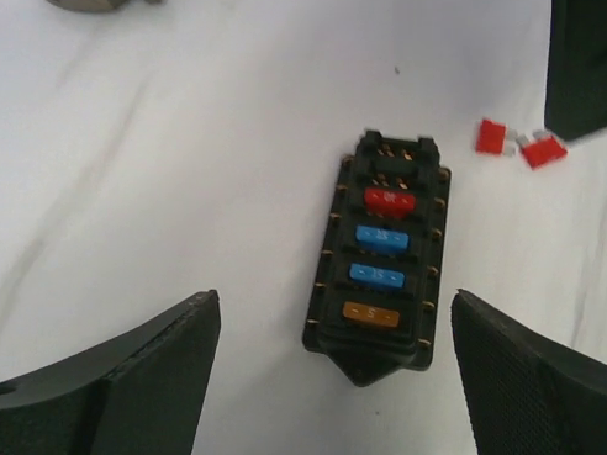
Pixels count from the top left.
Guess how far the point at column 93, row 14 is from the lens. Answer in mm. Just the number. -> 301
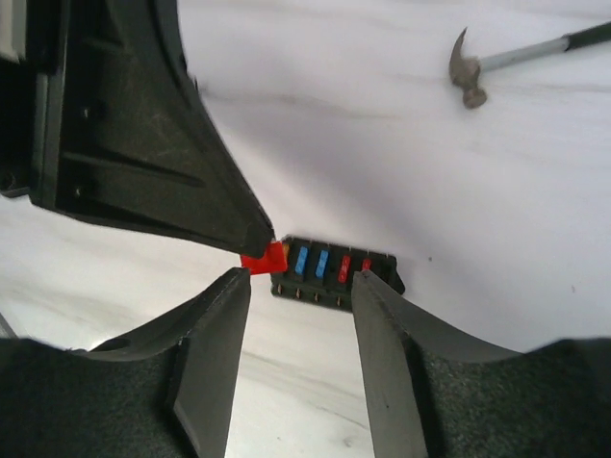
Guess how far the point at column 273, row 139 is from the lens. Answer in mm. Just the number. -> 360
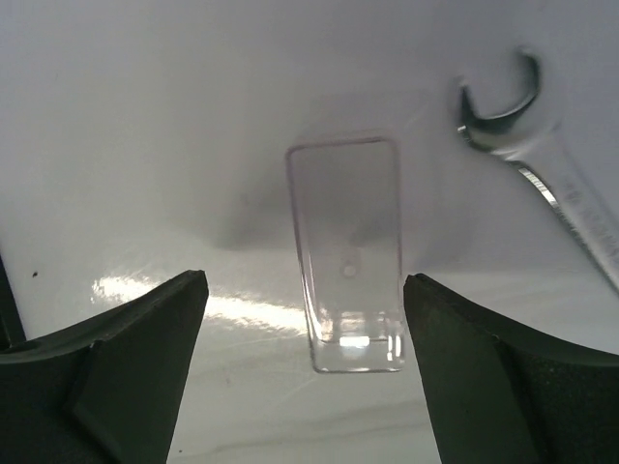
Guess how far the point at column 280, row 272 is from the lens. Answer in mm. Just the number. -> 165
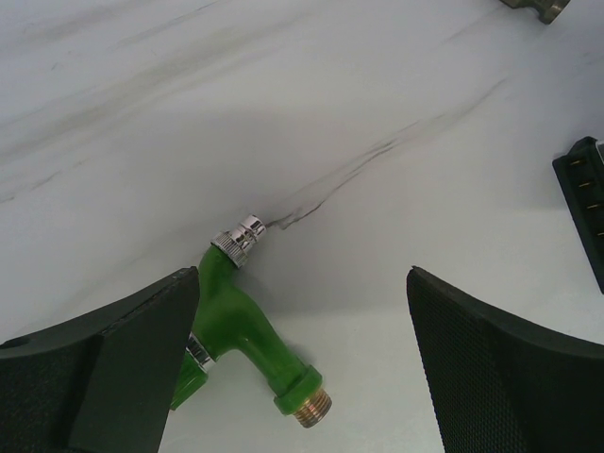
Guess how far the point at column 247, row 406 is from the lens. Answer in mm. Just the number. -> 200
